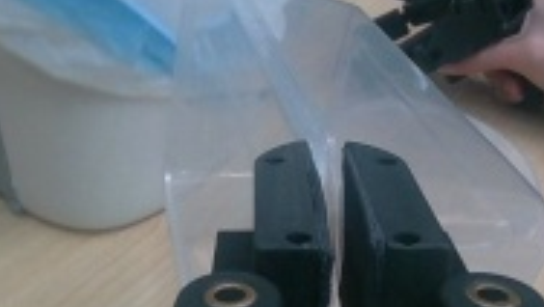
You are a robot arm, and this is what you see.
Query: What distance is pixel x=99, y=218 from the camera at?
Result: 34.6 centimeters.
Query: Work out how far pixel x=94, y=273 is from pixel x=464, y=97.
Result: 32.3 centimeters.
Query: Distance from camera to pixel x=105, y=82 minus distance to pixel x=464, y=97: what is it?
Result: -23.0 centimeters.
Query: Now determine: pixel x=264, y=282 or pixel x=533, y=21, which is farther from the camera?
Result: Pixel x=533, y=21.
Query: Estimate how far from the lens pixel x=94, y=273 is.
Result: 33.4 centimeters.
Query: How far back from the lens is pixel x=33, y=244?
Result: 34.4 centimeters.
